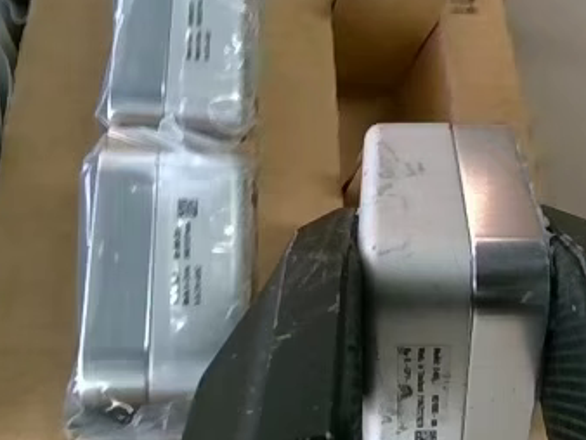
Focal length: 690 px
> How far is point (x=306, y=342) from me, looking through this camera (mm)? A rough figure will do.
66
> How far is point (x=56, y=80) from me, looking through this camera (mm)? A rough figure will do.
132
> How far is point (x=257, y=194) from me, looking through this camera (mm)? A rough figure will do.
129
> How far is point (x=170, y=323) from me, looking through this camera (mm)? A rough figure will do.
102
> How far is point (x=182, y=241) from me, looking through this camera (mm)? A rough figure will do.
108
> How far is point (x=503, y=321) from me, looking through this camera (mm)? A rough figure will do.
77
